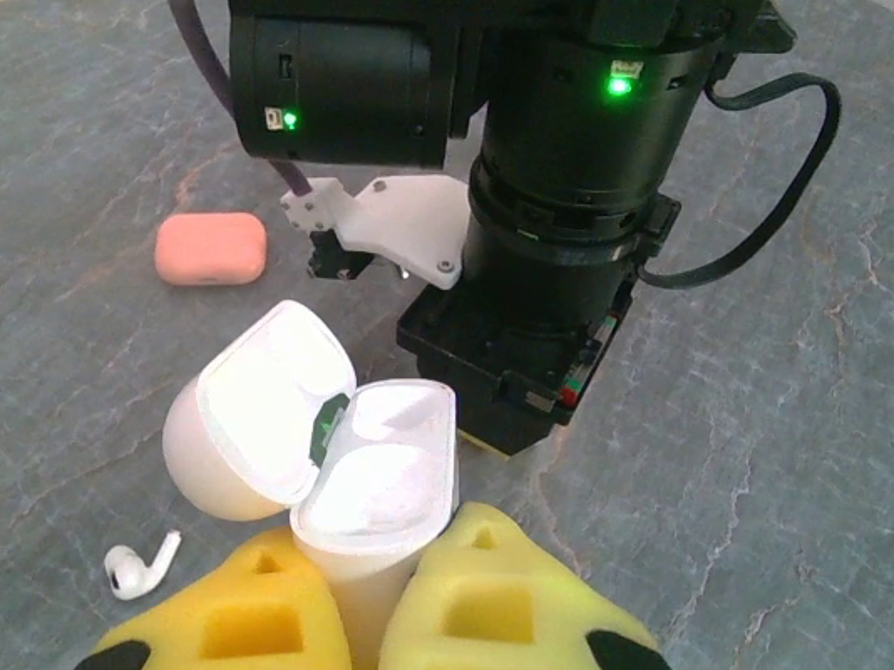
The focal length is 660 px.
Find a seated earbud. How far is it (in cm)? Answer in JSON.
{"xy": [133, 580], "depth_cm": 25.9}
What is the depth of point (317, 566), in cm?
7.9
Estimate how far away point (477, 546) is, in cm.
8.2
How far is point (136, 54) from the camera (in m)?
0.488
